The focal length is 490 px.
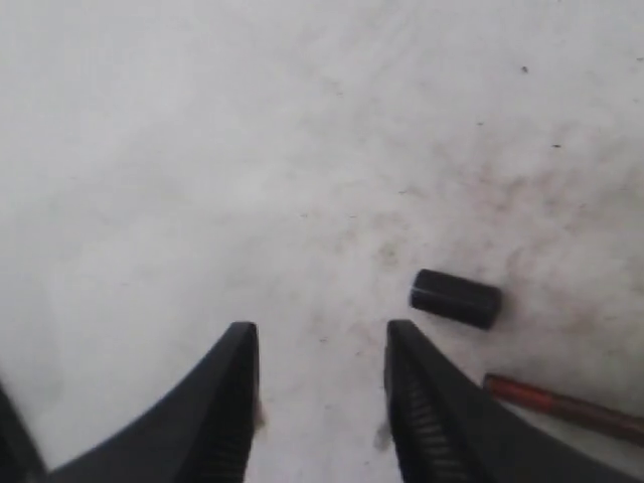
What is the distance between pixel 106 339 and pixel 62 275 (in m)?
0.06

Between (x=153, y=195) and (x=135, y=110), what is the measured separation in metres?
0.06

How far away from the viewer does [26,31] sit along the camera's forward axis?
38.3 cm

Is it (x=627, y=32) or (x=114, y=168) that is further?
(x=114, y=168)

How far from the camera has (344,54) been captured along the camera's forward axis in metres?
0.25

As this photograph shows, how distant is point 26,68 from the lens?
37.7cm

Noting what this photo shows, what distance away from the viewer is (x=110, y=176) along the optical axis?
323 millimetres

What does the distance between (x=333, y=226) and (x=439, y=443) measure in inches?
6.85

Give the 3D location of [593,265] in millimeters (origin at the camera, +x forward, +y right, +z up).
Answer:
(196, 107, -18)

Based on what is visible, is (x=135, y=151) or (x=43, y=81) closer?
(x=135, y=151)

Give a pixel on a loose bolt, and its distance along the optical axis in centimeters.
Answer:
[564,406], 19.2 centimeters

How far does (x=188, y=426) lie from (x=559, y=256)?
174mm

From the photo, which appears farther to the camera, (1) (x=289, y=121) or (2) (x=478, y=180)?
(1) (x=289, y=121)

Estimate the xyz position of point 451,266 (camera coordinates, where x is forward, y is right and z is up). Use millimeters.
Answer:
(220, 57, -21)

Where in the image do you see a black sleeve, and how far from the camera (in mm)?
[455, 298], 204 mm

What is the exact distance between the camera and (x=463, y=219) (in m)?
0.22

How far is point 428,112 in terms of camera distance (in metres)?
0.23

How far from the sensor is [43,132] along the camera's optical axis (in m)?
0.36

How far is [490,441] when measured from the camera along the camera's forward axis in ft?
0.23
